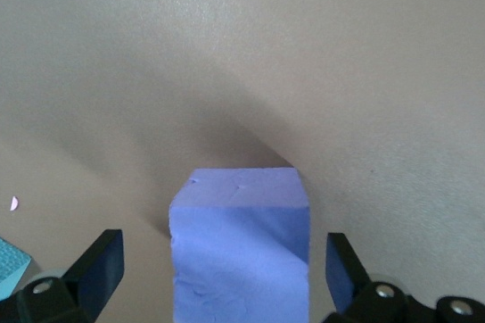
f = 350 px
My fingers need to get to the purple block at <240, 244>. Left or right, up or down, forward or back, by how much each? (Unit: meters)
0.007 m right, 0.011 m up and 0.017 m back
